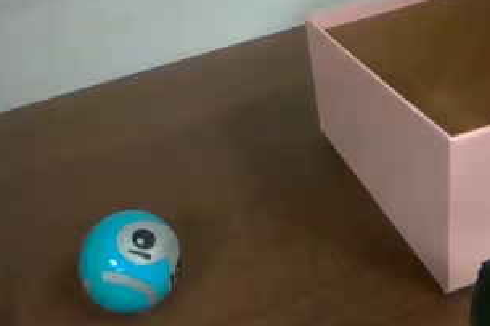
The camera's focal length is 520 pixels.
> How wide is the blue ball from the gripper's point of view? No need to be exact.
Roughly 2 inches
